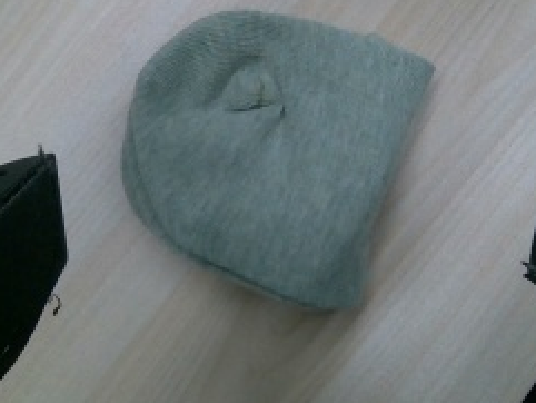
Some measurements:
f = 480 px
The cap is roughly 8.1 cm across.
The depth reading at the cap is 14.3 cm.
